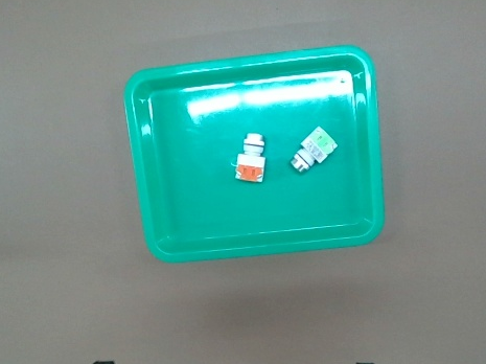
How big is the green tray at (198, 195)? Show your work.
Physical span ≈ 33.3 cm
Opposite edges: (133, 169), (380, 142)
Apparent span = √((380 − 133)² + (169 − 142)²) = 248 px
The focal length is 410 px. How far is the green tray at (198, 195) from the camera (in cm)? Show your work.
Depth = focal length × physical span ÷ apparent span = 410 × 33.3 ÷ 248 = 55.1 cm
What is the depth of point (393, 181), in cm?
56.9
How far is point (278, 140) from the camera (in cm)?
56.6
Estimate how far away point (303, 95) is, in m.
0.555
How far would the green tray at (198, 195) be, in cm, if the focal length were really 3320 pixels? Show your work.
Depth = focal length × physical span ÷ apparent span = 3320 × 33.3 ÷ 248 = 445.8 cm
